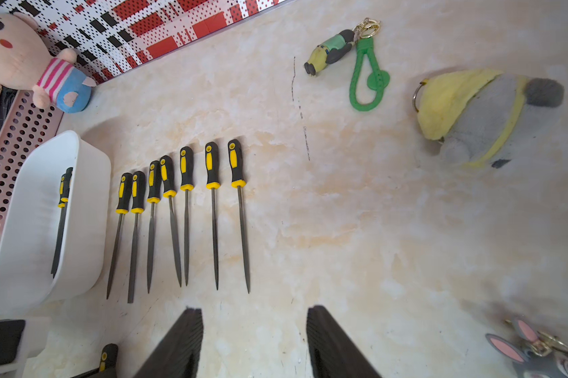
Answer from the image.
The left/right gap between the gripper fingers and the grey-and-yellow plush seen at x=478, y=117 measures 163 mm to the right.
The grey-and-yellow plush seen at x=478, y=117 has a depth from the camera of 162 mm.
